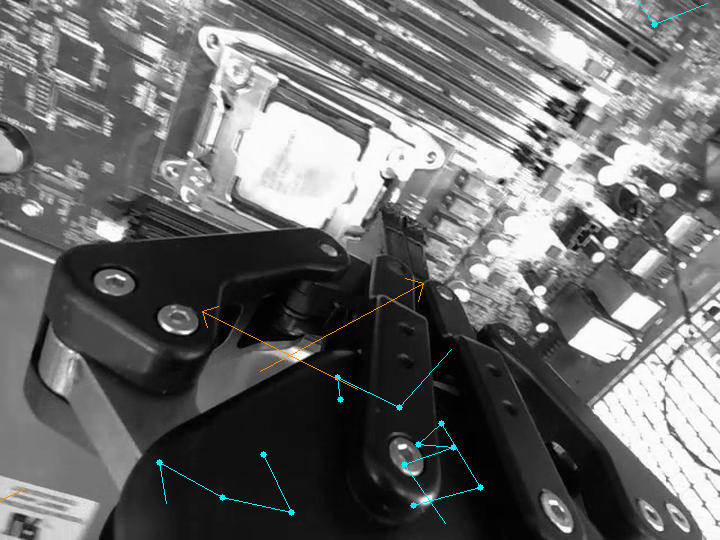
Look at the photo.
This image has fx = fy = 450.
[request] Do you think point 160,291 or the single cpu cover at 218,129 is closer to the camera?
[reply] point 160,291
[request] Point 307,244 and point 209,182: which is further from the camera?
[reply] point 209,182
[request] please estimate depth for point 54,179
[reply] 19.2cm
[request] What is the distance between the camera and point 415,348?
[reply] 8.7cm
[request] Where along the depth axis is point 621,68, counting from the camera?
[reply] 16.3cm
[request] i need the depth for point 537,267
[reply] 20.8cm
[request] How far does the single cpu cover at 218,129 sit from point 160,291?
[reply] 11.7cm
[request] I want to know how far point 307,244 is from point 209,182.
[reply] 9.4cm
